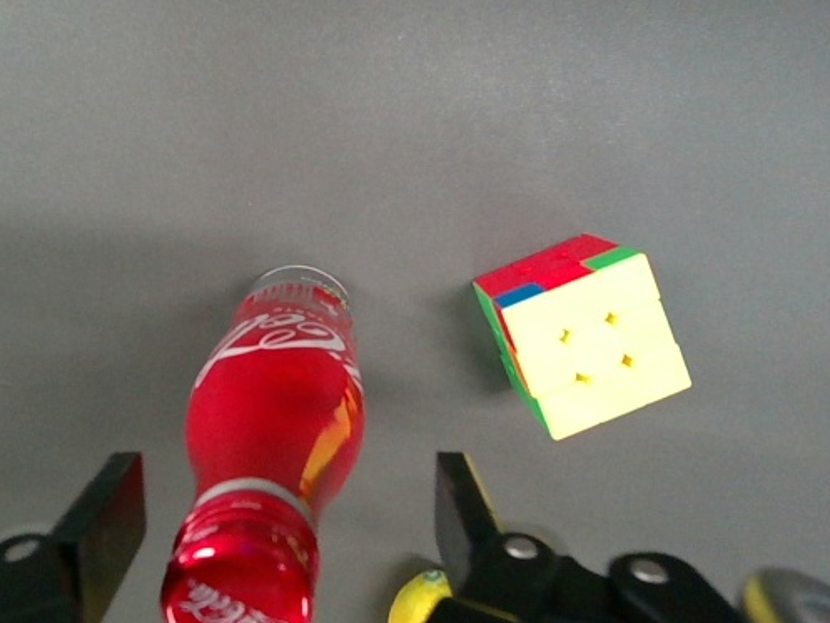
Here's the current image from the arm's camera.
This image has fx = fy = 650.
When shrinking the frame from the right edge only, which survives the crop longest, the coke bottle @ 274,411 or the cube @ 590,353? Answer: the coke bottle
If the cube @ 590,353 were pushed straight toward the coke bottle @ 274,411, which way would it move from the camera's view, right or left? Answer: left
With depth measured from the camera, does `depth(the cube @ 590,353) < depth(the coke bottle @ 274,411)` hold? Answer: no
